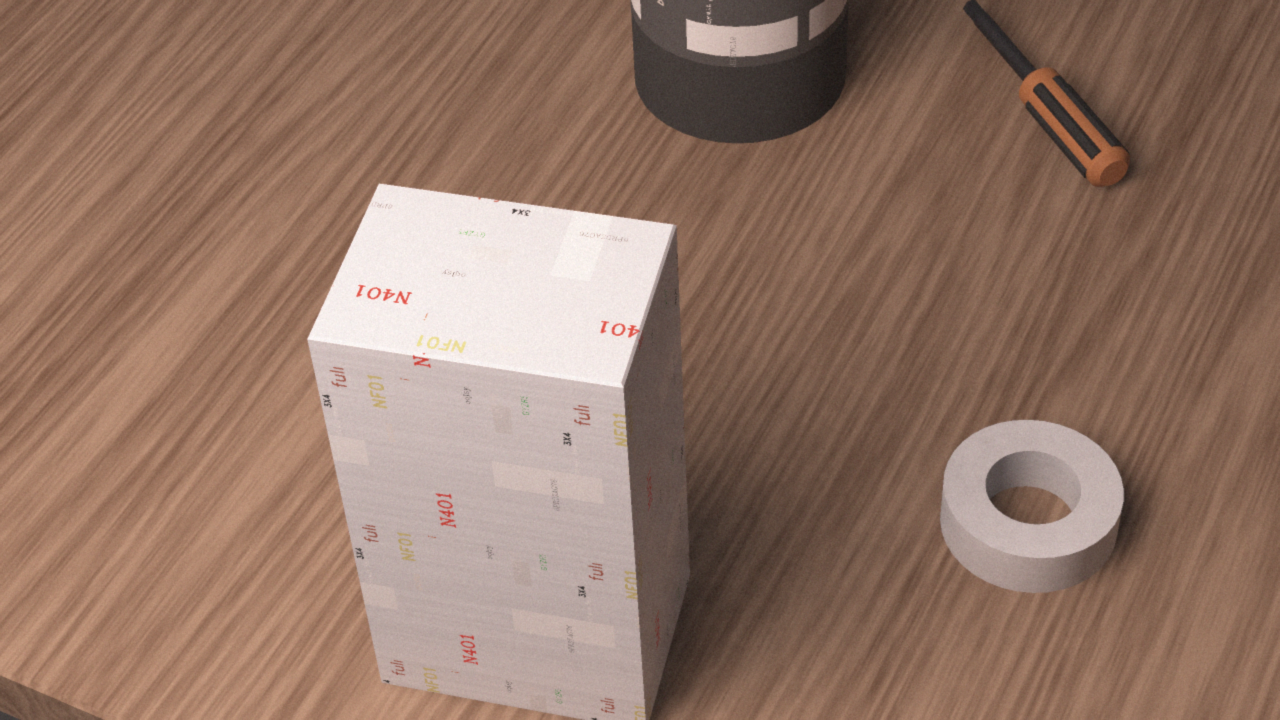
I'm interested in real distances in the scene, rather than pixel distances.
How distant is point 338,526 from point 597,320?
204 mm

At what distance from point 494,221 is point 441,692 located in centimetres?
17.4

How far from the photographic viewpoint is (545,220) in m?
0.646

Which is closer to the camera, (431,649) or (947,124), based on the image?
(431,649)

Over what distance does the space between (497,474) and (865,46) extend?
373mm

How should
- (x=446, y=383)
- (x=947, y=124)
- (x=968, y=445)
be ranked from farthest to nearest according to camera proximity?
1. (x=947, y=124)
2. (x=968, y=445)
3. (x=446, y=383)

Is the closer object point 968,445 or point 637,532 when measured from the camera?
point 637,532

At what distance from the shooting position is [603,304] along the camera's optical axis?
0.623 m

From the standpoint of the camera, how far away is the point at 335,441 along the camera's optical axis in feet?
2.134

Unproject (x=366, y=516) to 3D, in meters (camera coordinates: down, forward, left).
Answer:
(0.047, 0.674, 0.081)

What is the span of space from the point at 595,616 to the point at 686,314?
0.193 m

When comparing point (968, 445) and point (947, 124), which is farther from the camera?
point (947, 124)

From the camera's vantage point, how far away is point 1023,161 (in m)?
0.899

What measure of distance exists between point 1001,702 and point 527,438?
19.8 centimetres

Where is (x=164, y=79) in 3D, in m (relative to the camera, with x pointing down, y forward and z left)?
(-0.118, 0.954, 0.200)

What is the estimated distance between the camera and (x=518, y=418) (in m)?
0.623

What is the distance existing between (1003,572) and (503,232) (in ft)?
0.723

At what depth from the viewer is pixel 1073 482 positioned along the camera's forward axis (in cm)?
77.0

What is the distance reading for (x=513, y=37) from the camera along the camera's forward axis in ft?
3.160

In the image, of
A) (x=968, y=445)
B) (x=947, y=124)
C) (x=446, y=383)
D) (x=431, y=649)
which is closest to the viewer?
(x=446, y=383)

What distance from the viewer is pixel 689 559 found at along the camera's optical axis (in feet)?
2.530

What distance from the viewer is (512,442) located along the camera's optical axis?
0.631 metres

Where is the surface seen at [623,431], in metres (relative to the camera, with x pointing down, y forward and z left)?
(0.019, 0.616, 0.004)
